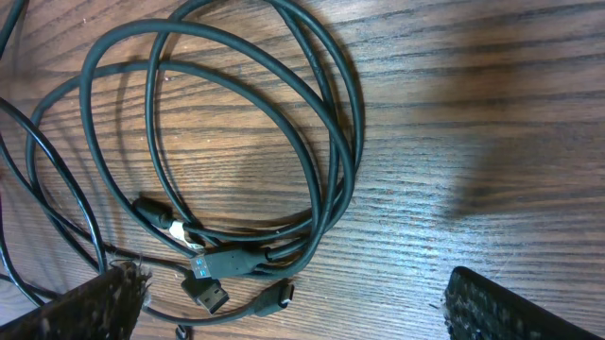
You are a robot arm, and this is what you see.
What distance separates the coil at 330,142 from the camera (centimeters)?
Roughly 11.3 centimeters.

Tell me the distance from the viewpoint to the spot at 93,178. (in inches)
Roughly 7.2 inches.

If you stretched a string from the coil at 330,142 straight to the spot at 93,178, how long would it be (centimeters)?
Roughly 15.3 centimeters.

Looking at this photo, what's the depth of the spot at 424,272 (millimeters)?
Roughly 124 millimeters.

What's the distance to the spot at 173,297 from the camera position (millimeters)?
Roughly 205 millimeters.

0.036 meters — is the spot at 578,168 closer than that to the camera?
No.

